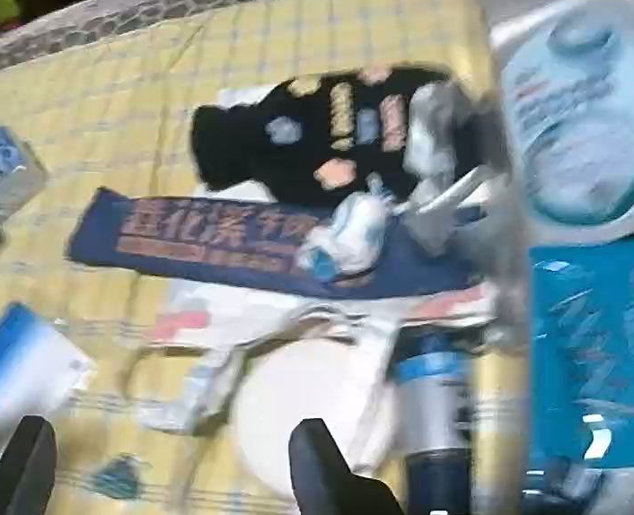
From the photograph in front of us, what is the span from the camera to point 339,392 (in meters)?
0.249

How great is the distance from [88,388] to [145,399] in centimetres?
4.0

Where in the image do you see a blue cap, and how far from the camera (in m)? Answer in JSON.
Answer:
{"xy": [439, 484], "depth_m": 0.216}

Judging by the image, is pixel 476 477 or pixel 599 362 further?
pixel 476 477

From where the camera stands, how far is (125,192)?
14.94 inches

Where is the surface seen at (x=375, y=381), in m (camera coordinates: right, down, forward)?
(0.027, 0.054, 0.242)

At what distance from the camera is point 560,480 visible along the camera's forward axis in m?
0.161

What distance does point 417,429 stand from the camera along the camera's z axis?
23.2 cm

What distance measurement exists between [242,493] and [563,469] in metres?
0.157

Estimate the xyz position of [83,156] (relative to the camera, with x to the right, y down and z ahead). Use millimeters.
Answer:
(-185, -84, 415)

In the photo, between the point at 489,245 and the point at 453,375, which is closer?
the point at 453,375

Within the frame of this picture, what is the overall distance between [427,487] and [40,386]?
0.236m

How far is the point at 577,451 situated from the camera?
16.5 cm

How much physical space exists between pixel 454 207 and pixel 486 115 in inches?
2.77

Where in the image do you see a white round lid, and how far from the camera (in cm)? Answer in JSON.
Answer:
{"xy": [283, 396], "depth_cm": 25.5}

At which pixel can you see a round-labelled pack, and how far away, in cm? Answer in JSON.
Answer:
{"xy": [598, 144], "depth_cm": 24.8}

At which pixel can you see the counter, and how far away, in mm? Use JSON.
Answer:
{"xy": [95, 117], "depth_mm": 440}

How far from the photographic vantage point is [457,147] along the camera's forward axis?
31.4 cm

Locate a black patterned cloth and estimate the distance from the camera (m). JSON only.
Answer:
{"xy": [329, 126], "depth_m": 0.348}

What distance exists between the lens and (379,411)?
0.785 feet

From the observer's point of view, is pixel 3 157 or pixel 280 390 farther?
pixel 3 157

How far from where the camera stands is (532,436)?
0.173 metres
